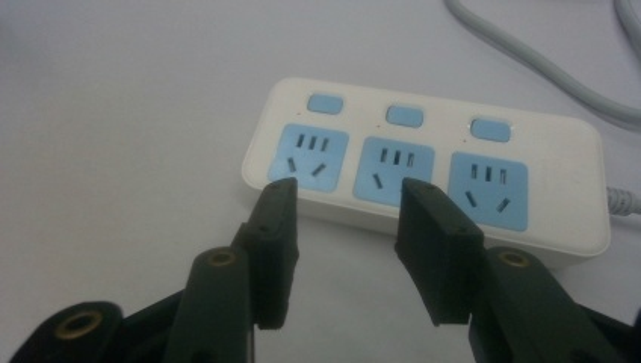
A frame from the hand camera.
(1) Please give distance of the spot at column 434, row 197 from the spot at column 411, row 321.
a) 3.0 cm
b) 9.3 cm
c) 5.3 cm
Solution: b
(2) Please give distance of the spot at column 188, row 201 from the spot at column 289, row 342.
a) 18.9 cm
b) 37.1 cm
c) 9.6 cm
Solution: c
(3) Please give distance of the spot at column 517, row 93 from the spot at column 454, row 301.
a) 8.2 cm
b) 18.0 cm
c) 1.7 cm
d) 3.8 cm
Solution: b
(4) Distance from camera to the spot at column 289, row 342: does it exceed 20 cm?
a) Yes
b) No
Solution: b
